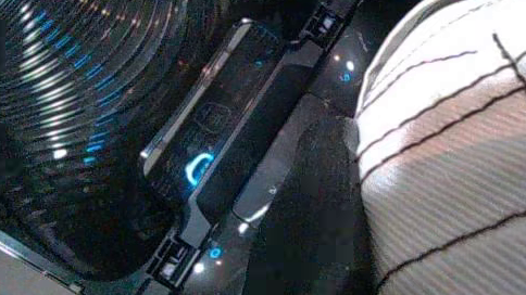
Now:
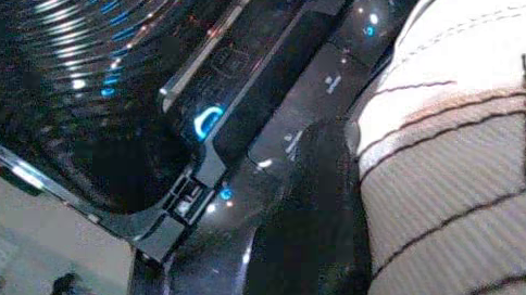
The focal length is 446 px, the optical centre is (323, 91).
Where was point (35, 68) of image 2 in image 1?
[15, 141]
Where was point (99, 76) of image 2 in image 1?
[81, 144]
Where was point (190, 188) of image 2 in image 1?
[175, 249]
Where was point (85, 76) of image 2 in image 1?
[67, 145]
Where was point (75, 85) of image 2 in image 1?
[57, 155]
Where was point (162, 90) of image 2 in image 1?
[143, 154]
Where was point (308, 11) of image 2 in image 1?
[286, 64]
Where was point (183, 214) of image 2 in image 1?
[168, 276]
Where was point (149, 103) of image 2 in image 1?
[130, 168]
